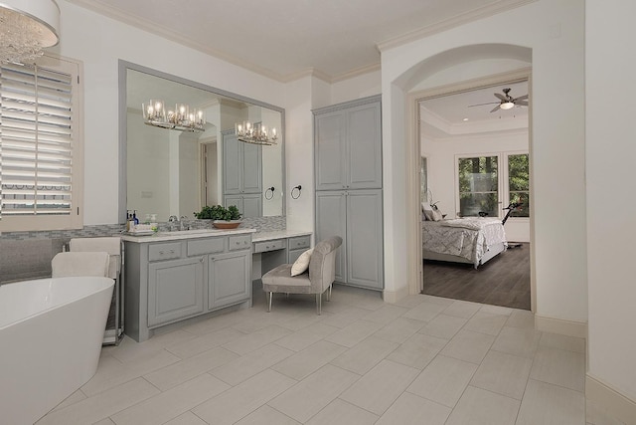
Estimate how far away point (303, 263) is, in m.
3.625
